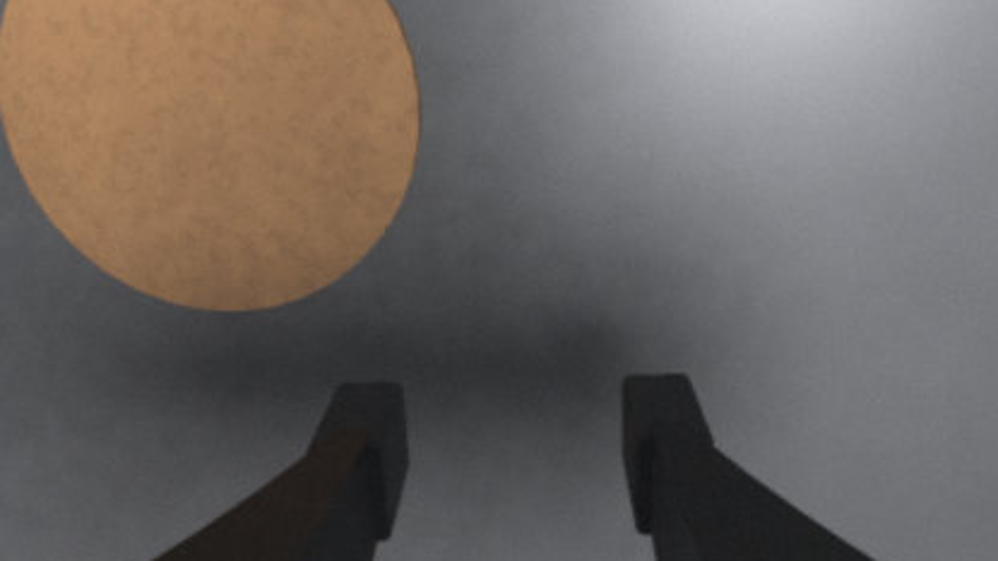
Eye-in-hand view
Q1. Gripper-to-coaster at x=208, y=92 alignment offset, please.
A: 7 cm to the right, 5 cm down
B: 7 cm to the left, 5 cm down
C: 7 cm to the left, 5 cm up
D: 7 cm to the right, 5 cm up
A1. C: 7 cm to the left, 5 cm up

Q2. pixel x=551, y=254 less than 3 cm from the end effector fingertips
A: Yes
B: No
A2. B: No

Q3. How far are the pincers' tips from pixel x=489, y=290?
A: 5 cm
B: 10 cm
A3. A: 5 cm

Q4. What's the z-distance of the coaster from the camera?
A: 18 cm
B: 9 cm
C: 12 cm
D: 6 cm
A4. A: 18 cm

